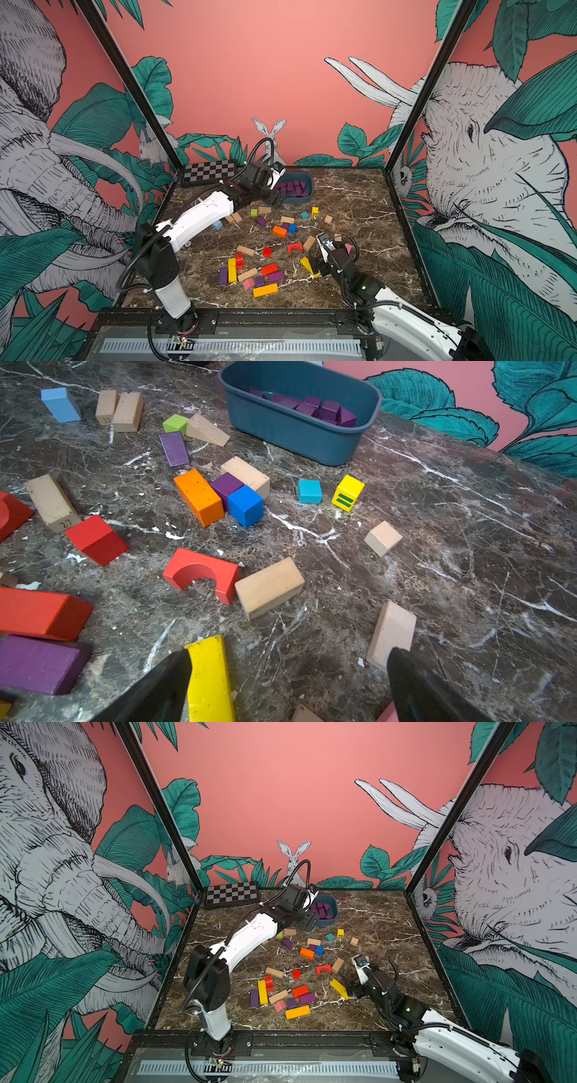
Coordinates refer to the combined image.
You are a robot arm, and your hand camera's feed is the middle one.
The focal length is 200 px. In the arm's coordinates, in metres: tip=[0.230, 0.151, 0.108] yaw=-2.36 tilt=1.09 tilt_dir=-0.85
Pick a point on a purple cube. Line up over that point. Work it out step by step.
Purple cube: pixel (226, 486)
Spot straight below the gripper: (273, 679)
Gap right in the picture ≈ -0.068 m
Gap up in the picture ≈ 0.181 m
Picture right, in the arm's axes = (cos(yaw), sin(yaw)) = (cos(-2.36), sin(-2.36)) = (-0.710, -0.704)
Picture up, in the arm's axes = (-sin(yaw), cos(yaw)) = (0.704, -0.710)
Move = gap right · picture right + gap up · picture up = -0.068 · (-0.710, -0.704) + 0.181 · (0.704, -0.710) = (0.176, -0.081) m
New position = tip + move = (0.230, 0.151) + (0.176, -0.081) = (0.406, 0.070) m
Length of the move = √(0.176² + (-0.081)²) = 0.194 m
Already lined up (within 0.02 m)? 0.194 ≥ 0.02, so no
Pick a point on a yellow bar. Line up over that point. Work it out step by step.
Yellow bar: pixel (209, 680)
Spot straight below the gripper: (273, 679)
Gap right in the picture ≈ -0.050 m
Gap up in the picture ≈ -0.002 m
Picture right, in the arm's axes = (cos(yaw), sin(yaw)) = (cos(-2.36), sin(-2.36)) = (-0.710, -0.704)
Picture up, in the arm's axes = (-sin(yaw), cos(yaw)) = (0.704, -0.710)
Move = gap right · picture right + gap up · picture up = -0.050 · (-0.710, -0.704) + (-0.002) · (0.704, -0.710) = (0.034, 0.037) m
New position = tip + move = (0.230, 0.151) + (0.034, 0.037) = (0.264, 0.188) m
Length of the move = √(0.034² + 0.037²) = 0.050 m
Already lined up (within 0.02 m)? 0.050 ≥ 0.02, so no
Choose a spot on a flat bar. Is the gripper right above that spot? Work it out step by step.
Flat bar: pixel (174, 448)
Spot straight below the gripper: (273, 679)
Gap right in the picture ≈ -0.153 m
Gap up in the picture ≈ 0.255 m
Picture right, in the arm's axes = (cos(yaw), sin(yaw)) = (cos(-2.36), sin(-2.36)) = (-0.710, -0.704)
Picture up, in the arm's axes = (-sin(yaw), cos(yaw)) = (0.704, -0.710)
Move = gap right · picture right + gap up · picture up = -0.153 · (-0.710, -0.704) + 0.255 · (0.704, -0.710) = (0.288, -0.073) m
New position = tip + move = (0.230, 0.151) + (0.288, -0.073) = (0.518, 0.078) m
Length of the move = √(0.288² + (-0.073)²) = 0.297 m
Lined up (within 0.02 m)? 0.297 ≥ 0.02, so no
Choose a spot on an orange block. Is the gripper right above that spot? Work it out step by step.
Orange block: pixel (198, 496)
Spot straight below the gripper: (273, 679)
Gap right in the picture ≈ -0.095 m
Gap up in the picture ≈ 0.162 m
Picture right, in the arm's axes = (cos(yaw), sin(yaw)) = (cos(-2.36), sin(-2.36)) = (-0.710, -0.704)
Picture up, in the arm's axes = (-sin(yaw), cos(yaw)) = (0.704, -0.710)
Move = gap right · picture right + gap up · picture up = -0.095 · (-0.710, -0.704) + 0.162 · (0.704, -0.710) = (0.181, -0.048) m
New position = tip + move = (0.230, 0.151) + (0.181, -0.048) = (0.411, 0.103) m
Length of the move = √(0.181² + (-0.048)²) = 0.187 m
Lined up (within 0.02 m)? 0.187 ≥ 0.02, so no
